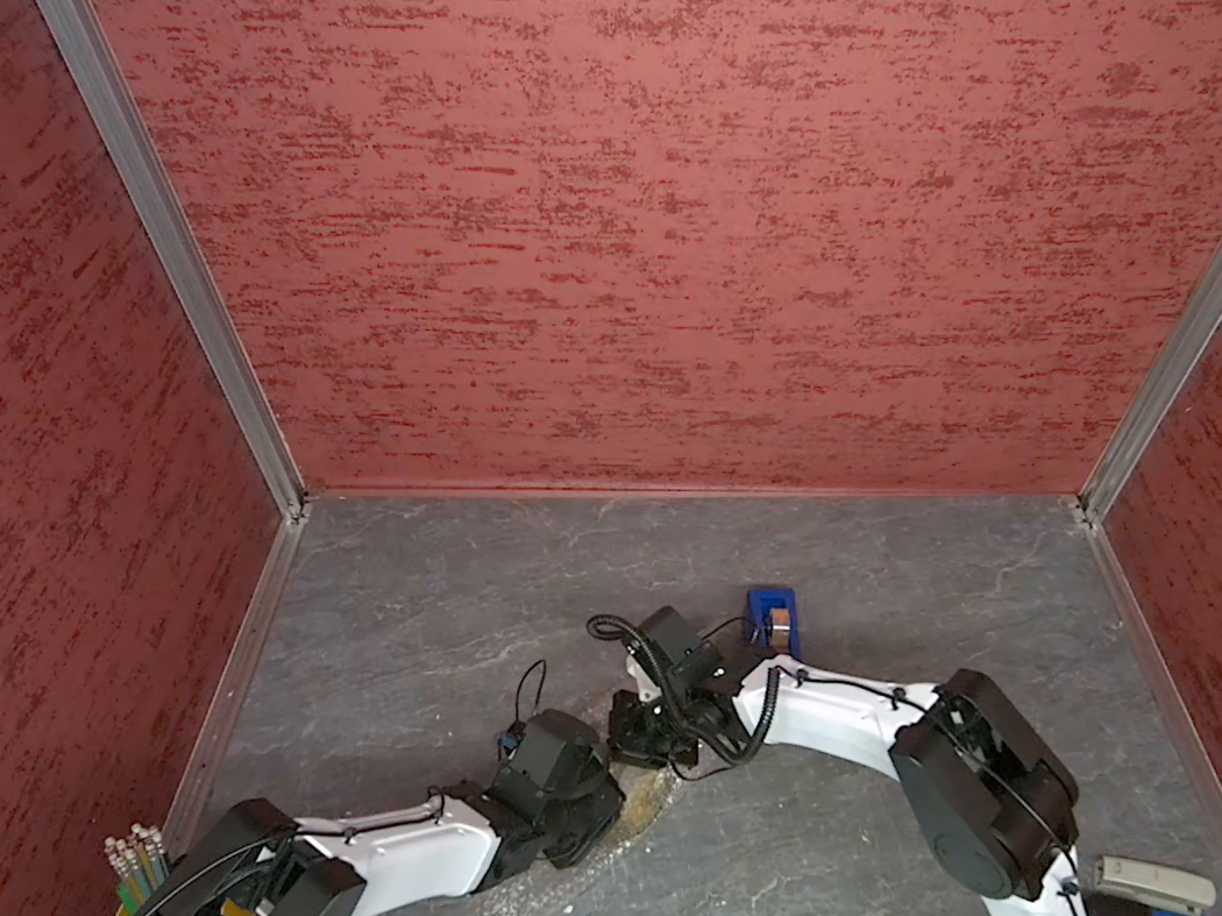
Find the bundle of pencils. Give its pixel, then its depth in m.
(140, 859), 0.718 m
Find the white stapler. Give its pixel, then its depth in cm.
(1177, 889), 84.3 cm
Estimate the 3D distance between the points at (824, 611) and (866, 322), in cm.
36.8
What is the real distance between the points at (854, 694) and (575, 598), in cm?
55.7
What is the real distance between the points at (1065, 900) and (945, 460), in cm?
75.4
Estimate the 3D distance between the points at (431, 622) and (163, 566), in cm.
30.9
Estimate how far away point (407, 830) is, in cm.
57.1
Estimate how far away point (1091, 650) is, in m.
1.074
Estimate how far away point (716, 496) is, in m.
1.244
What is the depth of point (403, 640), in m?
1.076
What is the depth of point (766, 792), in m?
0.947
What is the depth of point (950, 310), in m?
1.024
